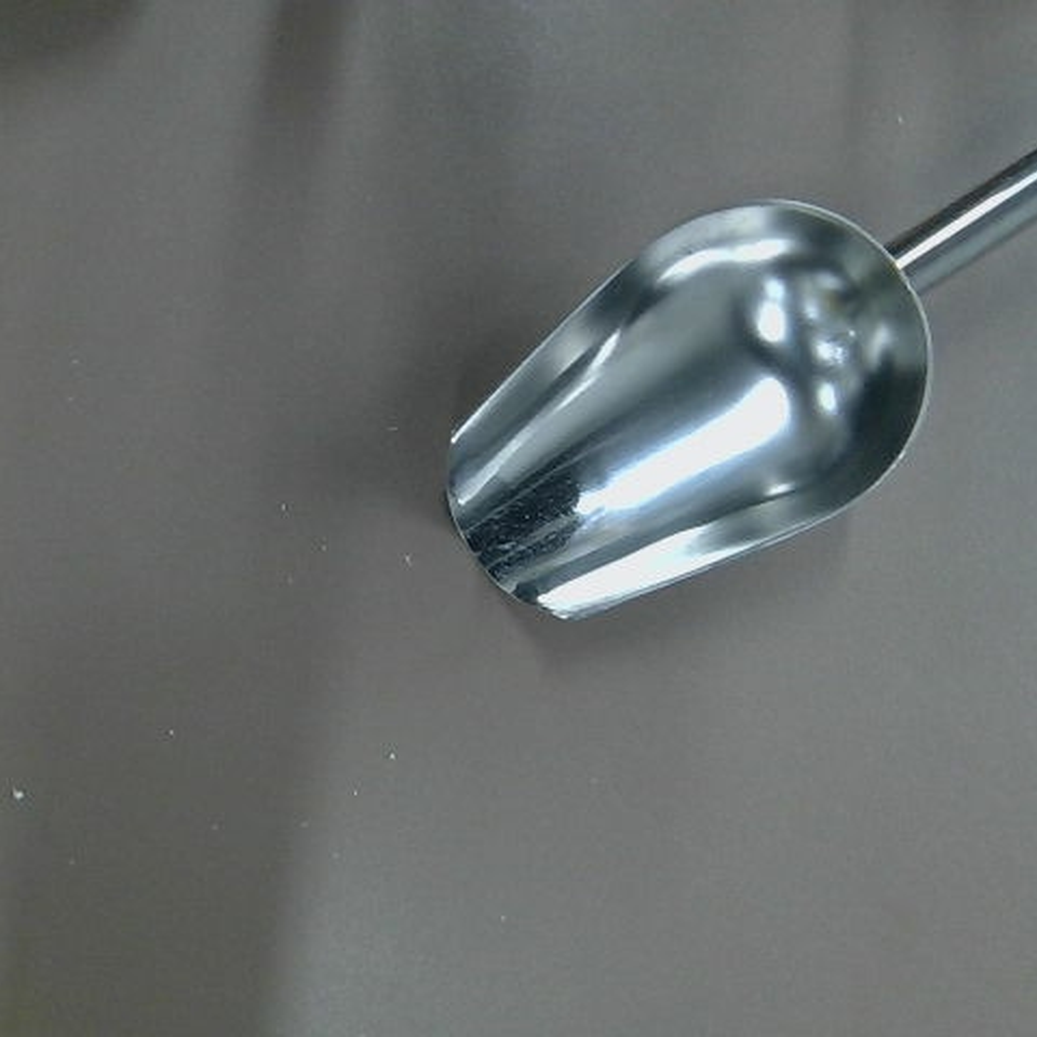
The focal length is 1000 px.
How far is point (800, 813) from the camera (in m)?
0.316
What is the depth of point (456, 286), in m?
0.327
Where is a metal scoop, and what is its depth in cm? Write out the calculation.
Location: (692, 402)
Endpoints: (745, 205), (862, 493)
Span in the image = √((862 - 745)² + (493 - 205)²) = 311 px
True span ≈ 9.0 cm
Distance = focal length · true span / span in the image = 1000 · 9.0 / 311 = 28.9 cm
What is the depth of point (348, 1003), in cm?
30.9
